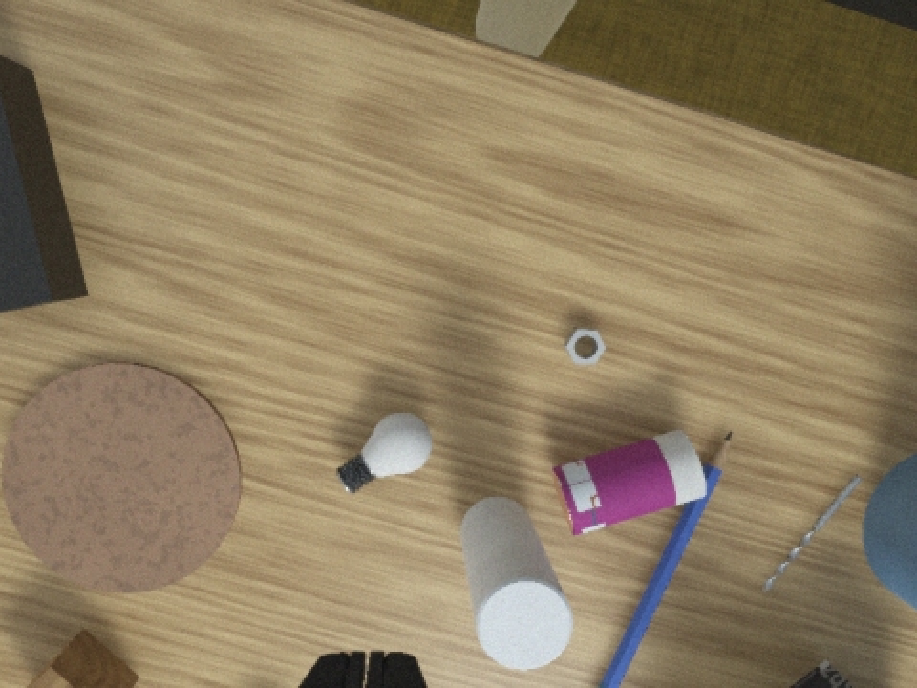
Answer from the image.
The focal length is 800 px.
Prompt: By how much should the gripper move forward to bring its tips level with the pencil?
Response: about 17.2 cm

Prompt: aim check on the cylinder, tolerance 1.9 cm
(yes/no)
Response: no

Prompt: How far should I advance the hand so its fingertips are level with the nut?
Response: about 17.2 cm

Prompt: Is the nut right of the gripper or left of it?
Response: right

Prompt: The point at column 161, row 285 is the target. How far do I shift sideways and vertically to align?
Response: left by 8.9 cm, then up by 5.7 cm

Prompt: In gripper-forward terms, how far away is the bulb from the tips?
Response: about 15.4 cm

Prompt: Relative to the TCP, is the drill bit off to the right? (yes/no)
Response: yes

